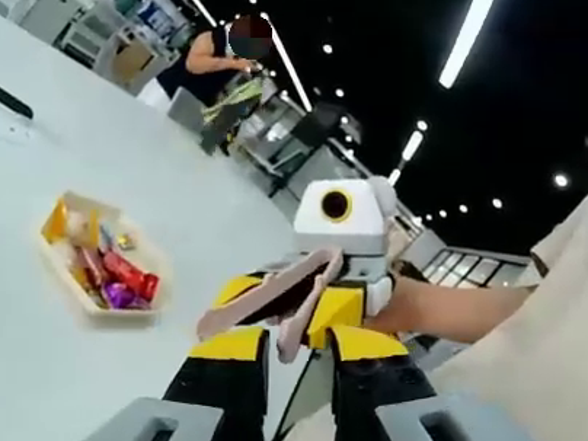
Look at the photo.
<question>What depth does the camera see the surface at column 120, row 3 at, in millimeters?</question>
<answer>approximately 2481 millimeters</answer>
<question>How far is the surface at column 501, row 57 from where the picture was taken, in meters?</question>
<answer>approximately 2.009 meters</answer>
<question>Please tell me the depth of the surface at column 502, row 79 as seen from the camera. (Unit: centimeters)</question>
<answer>approximately 220.8 centimeters</answer>
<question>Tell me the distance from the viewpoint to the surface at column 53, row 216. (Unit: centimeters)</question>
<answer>approximately 29.6 centimeters</answer>
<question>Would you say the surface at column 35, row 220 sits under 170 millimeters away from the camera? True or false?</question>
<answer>false</answer>
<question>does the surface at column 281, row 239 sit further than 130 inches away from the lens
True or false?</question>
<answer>false</answer>
